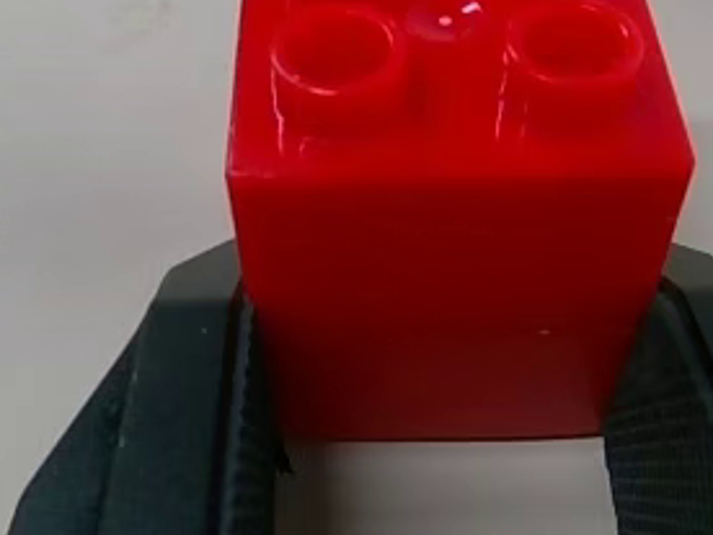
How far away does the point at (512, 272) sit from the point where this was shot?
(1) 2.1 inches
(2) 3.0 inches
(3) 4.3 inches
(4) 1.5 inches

(2)

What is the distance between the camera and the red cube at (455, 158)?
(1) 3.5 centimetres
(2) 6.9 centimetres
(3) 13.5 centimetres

(2)

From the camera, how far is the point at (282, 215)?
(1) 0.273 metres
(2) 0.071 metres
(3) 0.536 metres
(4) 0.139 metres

(2)

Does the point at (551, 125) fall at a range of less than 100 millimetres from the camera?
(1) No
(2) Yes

(2)

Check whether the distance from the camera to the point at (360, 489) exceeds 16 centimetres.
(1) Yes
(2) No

(2)

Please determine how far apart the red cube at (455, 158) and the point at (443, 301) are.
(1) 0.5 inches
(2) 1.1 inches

(1)

